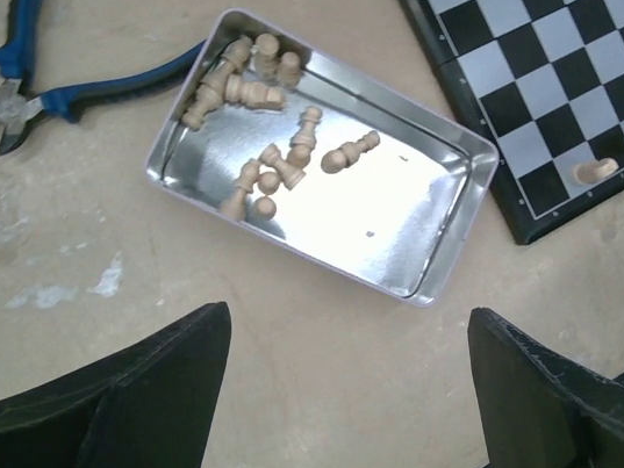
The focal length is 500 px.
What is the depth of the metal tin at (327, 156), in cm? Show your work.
Physical span ≈ 12.5 cm
Opposite edges: (282, 247), (368, 76)
Span in pixels = sqrt((368 - 282)^2 + (247 - 76)^2) = 191 px
Distance = focal length * physical span / span in pixels = 500 * 12.5 / 191 = 32.7 cm
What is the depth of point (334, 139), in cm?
34.8
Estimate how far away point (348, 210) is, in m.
0.351
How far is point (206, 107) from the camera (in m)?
0.319
